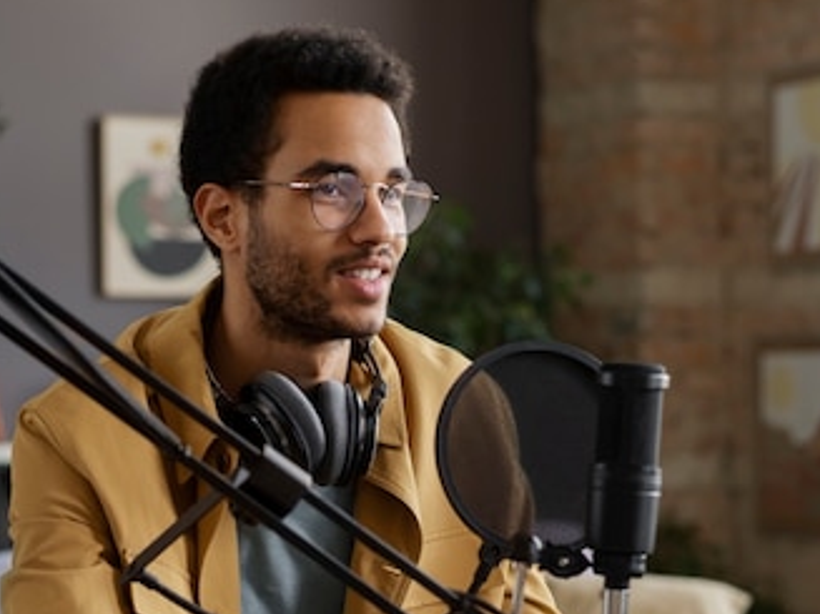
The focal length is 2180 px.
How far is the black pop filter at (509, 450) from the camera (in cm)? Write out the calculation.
Edges: (517, 343), (517, 556)
Real size ≈ 13.2 cm
Size in pixels = 556 - 343 = 213 px
Depth = focal length · real size / size in pixels = 2180 · 13.2 / 213 = 135.1 cm
